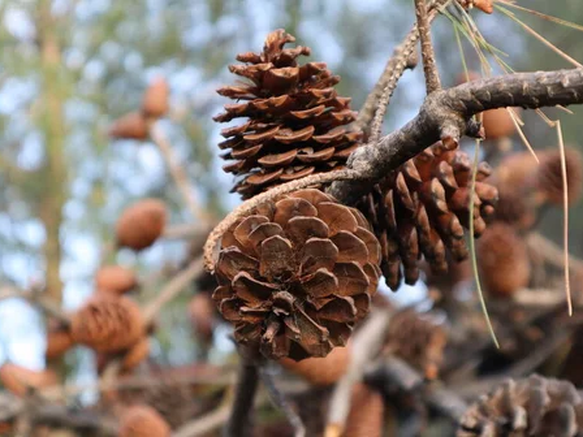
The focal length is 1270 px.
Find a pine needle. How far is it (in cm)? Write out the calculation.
Position in the image: (474, 249)
Edges: (474, 145), (497, 347)
Span in pixels = sqrt((497 - 474)^2 + (347 - 145)^2) = 203 px
Real span: about 6.6 cm
Depth = focal length * real span / span in pixels = 1270 * 6.6 / 203 = 41.3 cm
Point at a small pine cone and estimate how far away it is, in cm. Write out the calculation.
Position in the image: (297, 275)
Edges: (242, 344), (352, 208)
Span in pixels = sqrt((352 - 242)^2 + (344 - 208)^2) = 175 px
Real span: about 5.7 cm
Depth = focal length * real span / span in pixels = 1270 * 5.7 / 175 = 41.4 cm
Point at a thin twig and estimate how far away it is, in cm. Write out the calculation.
Position in the image: (177, 172)
Edges: (151, 124), (203, 221)
Span in pixels = sqrt((203 - 151)^2 + (221 - 124)^2) = 110 px
Real span: about 8.1 cm
Depth = focal length * real span / span in pixels = 1270 * 8.1 / 110 = 93.5 cm
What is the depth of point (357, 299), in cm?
42.1
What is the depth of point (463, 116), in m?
0.395
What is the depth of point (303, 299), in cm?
42.3
